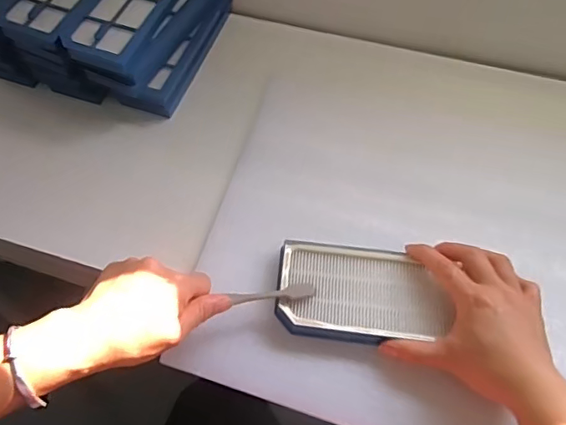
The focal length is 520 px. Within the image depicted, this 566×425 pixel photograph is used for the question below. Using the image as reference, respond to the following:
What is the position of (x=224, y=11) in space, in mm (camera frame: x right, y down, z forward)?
(-78, -263, 668)

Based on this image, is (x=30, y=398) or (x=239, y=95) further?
(x=239, y=95)

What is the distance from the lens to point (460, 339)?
1.411 ft

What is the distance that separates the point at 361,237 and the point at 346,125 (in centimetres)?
14.4

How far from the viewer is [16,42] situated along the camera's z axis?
55.3 cm

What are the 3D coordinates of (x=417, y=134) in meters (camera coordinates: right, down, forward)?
(0.157, -0.094, 0.630)

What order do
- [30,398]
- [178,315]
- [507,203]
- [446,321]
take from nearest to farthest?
1. [30,398]
2. [178,315]
3. [446,321]
4. [507,203]

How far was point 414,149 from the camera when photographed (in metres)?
0.621

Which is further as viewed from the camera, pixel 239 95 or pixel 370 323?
pixel 239 95

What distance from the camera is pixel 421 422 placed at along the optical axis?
1.487ft

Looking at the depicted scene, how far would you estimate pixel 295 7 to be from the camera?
0.691 m

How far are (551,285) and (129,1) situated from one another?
0.531 meters

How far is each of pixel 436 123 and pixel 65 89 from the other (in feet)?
1.462

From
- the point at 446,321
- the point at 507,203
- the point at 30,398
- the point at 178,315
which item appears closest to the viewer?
the point at 30,398

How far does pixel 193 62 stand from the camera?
631 millimetres

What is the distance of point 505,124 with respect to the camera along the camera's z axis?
622mm

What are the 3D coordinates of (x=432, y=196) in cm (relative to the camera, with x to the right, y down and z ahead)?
(16.2, -1.8, 59.2)

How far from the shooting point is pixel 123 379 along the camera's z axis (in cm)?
67.2

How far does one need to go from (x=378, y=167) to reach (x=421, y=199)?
0.060 m

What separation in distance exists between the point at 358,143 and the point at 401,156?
5.2 centimetres

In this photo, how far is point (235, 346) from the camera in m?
0.472

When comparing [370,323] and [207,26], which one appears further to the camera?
[207,26]

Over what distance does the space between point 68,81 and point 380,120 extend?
373mm
